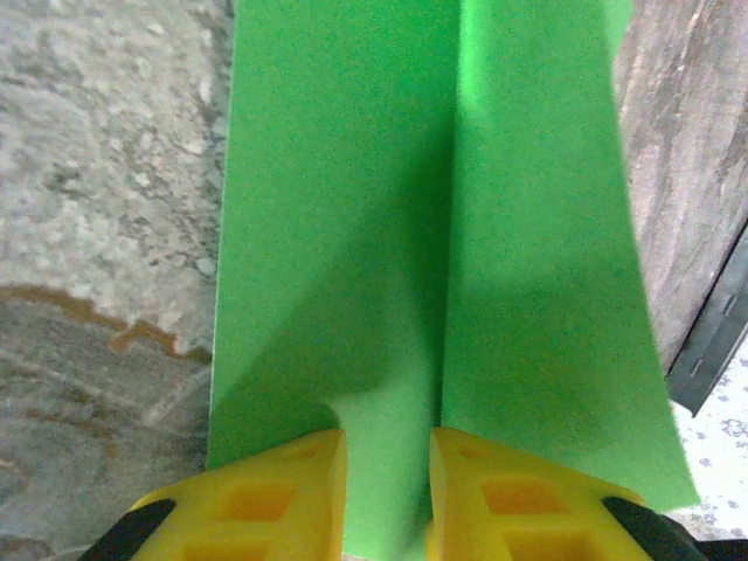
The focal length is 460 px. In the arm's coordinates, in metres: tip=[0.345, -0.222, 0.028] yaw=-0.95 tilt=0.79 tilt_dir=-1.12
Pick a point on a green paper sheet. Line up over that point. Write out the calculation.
Green paper sheet: at (336, 262)
Spot straight below the gripper: (369, 438)
Error right in the image ~ -0.003 m
Error up in the image ~ 0.041 m
Image right, in the arm's axes = (cos(yaw), sin(yaw)) = (cos(-0.95), sin(-0.95)) = (0.582, -0.813)
Image up, in the arm's axes = (-sin(yaw), cos(yaw)) = (0.813, 0.582)
Move = error right * image right + error up * image up = -0.003 * (0.582, -0.813) + 0.041 * (0.813, 0.582) = (0.032, 0.026) m
New position = tip + move = (0.345, -0.222) + (0.032, 0.026) = (0.377, -0.196) m
Distance to move = sqrt(0.032**2 + 0.026**2) = 0.041 m
Lined up to begin with (within 0.02 m)? 0.041 >= 0.02, so no
